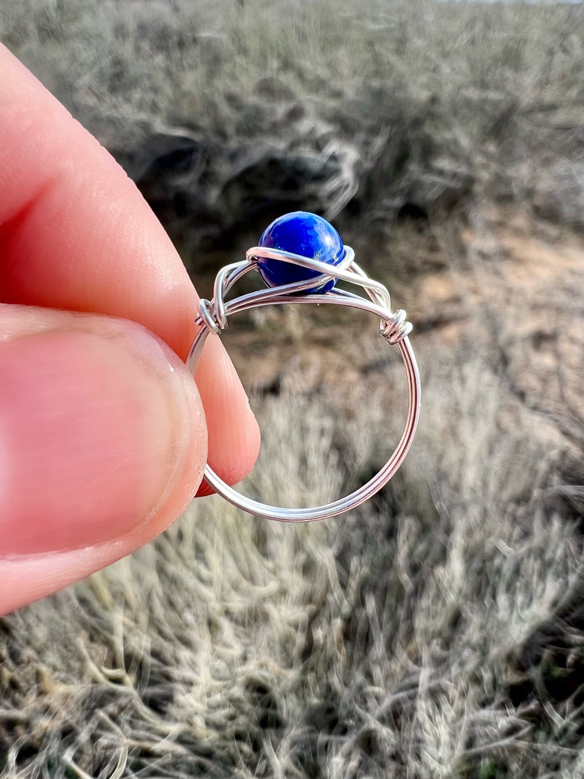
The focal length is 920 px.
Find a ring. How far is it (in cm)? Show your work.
Pixel: (307, 281)
Opposite edges: (289, 213), (336, 515)
Size in pixels = sqrt((336 - 289)**2 + (515 - 213)**2) = 306 px
True size ~ 2.7 cm
Depth = focal length * true size / size in pixels = 920 * 2.7 / 306 = 8.1 cm
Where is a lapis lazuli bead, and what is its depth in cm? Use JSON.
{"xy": [301, 244], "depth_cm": 7.8}
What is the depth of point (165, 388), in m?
0.08
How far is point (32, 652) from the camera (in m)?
0.10
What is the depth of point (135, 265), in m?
0.10
